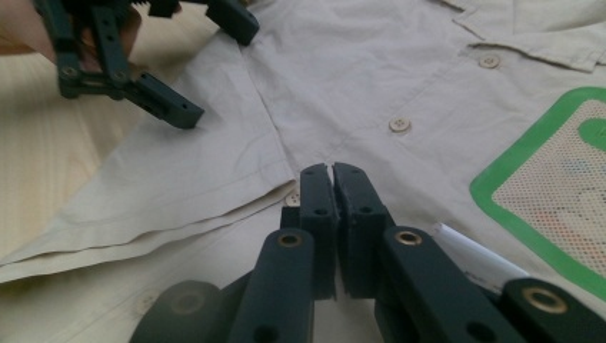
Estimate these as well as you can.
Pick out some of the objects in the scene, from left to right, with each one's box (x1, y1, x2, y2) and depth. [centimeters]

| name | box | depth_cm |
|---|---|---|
| beige button-up shirt | [0, 0, 606, 342] | 18.0 |
| green mesh mat | [470, 87, 606, 300] | 13.4 |

